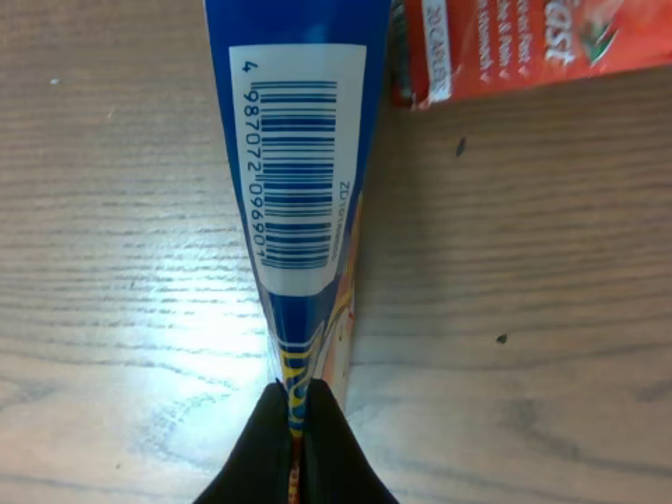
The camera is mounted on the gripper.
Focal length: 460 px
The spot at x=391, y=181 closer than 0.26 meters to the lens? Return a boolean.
True

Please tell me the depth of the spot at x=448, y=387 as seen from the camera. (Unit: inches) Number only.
7.9

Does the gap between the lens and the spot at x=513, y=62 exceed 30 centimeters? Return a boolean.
False

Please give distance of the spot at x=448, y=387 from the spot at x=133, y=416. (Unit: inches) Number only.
5.7

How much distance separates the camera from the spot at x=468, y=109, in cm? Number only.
16.1

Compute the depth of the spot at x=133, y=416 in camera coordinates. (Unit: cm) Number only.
20.8

